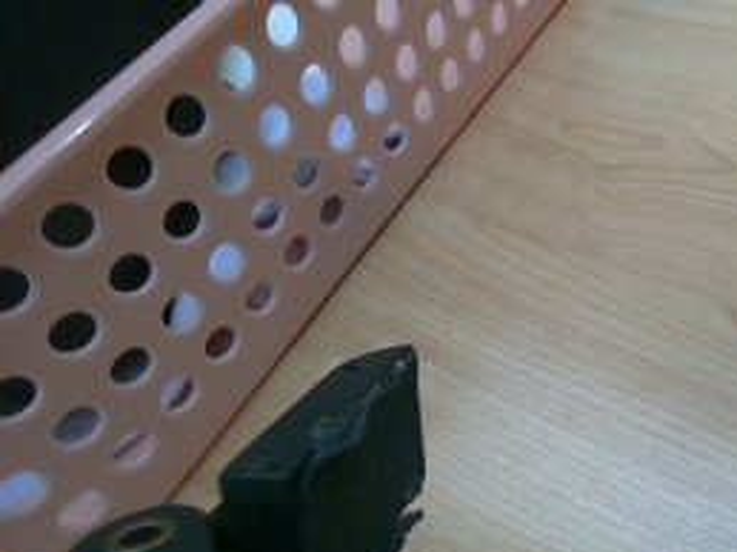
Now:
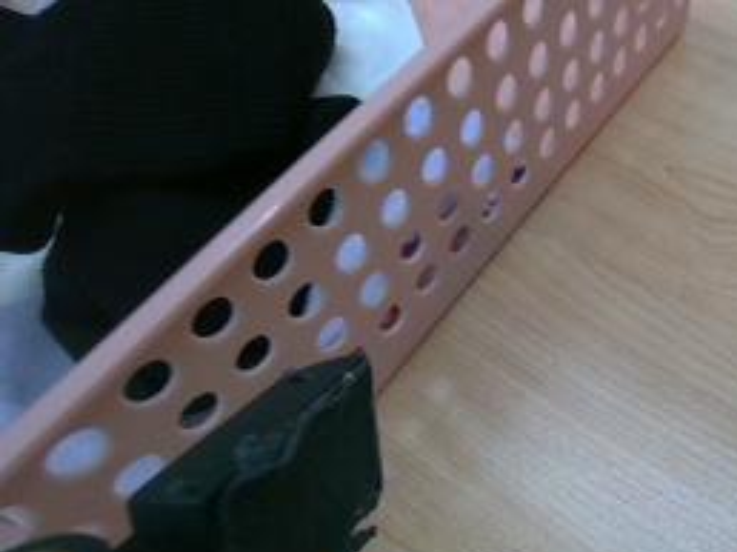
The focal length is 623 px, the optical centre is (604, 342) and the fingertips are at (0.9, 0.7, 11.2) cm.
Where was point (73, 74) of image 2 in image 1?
out of view
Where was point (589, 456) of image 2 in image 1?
[483, 419]
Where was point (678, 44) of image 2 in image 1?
[570, 2]
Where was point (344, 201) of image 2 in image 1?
[155, 162]
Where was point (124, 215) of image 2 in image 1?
out of view
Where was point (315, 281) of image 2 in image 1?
[141, 252]
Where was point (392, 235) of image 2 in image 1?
[237, 203]
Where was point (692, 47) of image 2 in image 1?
[585, 3]
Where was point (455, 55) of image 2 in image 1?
[269, 2]
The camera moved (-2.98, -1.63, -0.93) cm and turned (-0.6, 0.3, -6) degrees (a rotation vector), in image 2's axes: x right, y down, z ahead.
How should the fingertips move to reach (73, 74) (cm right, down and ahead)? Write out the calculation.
Same point in image 1: out of view, so can't triangulate
Depth by eye ≈ 17.1 cm
Right of the camera = (x − centre x) × depth ÷ focal length = (73 − 604) × 17.1 ÷ 623 = -14.6 cm
Down from the camera = (y − centre y) × depth ÷ focal length = (74 − 342) × 17.1 ÷ 623 = -7.4 cm
Offset = (right, down, depth) − fingertips = (-14.6, -7.4, 17.1) − (0.9, 0.7, 11.2) = (-15.5, -8.1, 5.9) cm
Is that point where the fingertips would close? no
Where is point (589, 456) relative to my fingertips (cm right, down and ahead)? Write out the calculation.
Same point in image 1: (483, 419)
Lens distortion: small
Corrected for the turn = (483, 419) rotated by (0.6, -0.3, 6) degrees = (473, 399)
Shift in x = 473 − 589 = -116 px
Pixels from centre = 473 − 604 = -131 px
Depth = (focal length × move right − pixels from centre × move ahead) ÷ shift = (623 × (-2.98) − (-131) × (-0.93)) ÷ (-116) = (-1856.54 − 121.83) ÷ (-116) = -1978.37 ÷ (-116) = 17.1 cm
Right of the camera = (x − centre x) × depth ÷ focal length = (589 − 604) × 17.1 ÷ 623 = -0.4 cm
Down from the camera = (y − centre y) × depth ÷ focal length = (456 − 342) × 17.1 ÷ 623 = 3.1 cm
Offset = (right, down, depth) − fingertips = (-0.4, 3.1, 17.1) − (0.9, 0.7, 11.2) = (-1.3, 2.4, 5.9) cm
Is that point where the fingertips would close? no
